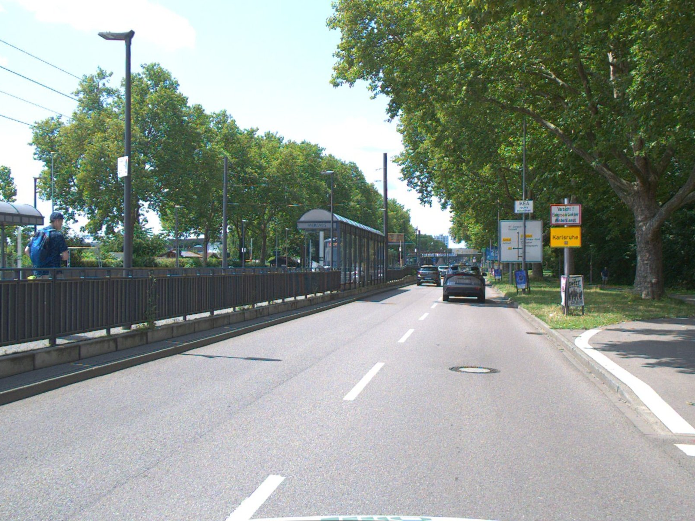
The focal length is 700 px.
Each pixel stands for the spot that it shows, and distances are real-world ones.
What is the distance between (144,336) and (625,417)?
715 cm

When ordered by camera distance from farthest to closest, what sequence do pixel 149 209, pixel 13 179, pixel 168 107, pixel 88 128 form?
pixel 149 209 > pixel 168 107 > pixel 88 128 > pixel 13 179

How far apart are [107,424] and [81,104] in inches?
2335

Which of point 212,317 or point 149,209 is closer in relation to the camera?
point 212,317

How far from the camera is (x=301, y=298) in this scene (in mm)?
23329

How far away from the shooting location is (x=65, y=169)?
197 feet

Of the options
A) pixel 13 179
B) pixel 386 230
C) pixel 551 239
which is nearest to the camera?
pixel 551 239

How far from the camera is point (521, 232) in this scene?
183 ft

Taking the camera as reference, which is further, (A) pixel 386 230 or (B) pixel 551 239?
(A) pixel 386 230

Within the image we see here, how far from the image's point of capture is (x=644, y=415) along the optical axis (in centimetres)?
789

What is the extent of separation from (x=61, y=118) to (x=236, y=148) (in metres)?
20.9

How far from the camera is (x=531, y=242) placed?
55619mm

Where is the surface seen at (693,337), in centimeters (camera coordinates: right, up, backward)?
(735, -156, -1498)

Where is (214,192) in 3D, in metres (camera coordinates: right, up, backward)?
(-14.39, 7.04, -75.55)

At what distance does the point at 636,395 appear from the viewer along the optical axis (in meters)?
8.61

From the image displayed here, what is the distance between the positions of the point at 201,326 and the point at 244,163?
6643 cm

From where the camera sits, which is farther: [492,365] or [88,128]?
[88,128]

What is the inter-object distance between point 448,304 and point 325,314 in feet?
30.2

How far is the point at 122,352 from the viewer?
1048 centimetres

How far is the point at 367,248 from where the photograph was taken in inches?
1467

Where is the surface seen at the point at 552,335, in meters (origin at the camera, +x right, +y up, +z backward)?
(4.76, -1.67, -16.35)

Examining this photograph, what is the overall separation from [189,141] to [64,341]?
5573cm

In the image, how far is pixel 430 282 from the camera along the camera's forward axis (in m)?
53.7
